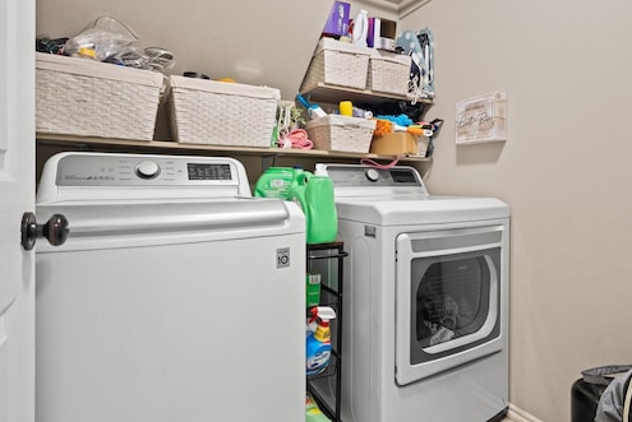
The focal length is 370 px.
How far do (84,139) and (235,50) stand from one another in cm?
81

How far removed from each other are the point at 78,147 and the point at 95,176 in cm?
47

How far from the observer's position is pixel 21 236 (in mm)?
691

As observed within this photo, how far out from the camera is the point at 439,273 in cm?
158

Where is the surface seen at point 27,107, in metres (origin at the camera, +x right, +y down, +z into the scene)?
(-0.54, -0.20, 0.74)

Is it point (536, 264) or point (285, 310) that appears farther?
point (536, 264)

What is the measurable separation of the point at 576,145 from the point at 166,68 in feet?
5.87

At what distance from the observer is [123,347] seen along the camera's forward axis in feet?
3.31

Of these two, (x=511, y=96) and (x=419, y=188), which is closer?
(x=511, y=96)

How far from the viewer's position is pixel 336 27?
1922 millimetres

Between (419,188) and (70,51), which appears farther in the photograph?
(419,188)

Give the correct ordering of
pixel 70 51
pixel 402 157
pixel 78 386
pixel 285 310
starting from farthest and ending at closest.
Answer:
pixel 402 157, pixel 70 51, pixel 285 310, pixel 78 386

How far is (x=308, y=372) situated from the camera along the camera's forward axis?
1.48 metres

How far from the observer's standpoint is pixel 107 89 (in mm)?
1438

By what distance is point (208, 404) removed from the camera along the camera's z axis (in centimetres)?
112

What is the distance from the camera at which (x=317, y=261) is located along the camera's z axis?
1861 millimetres

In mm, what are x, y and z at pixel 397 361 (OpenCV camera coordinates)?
(323, 578, 1440)

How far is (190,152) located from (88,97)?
23.8 inches

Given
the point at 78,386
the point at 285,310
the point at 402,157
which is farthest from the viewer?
the point at 402,157

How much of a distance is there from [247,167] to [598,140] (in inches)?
67.5

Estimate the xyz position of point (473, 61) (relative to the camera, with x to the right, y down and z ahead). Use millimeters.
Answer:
(851, -807, 1866)

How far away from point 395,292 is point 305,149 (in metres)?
0.87

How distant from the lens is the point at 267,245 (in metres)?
1.18
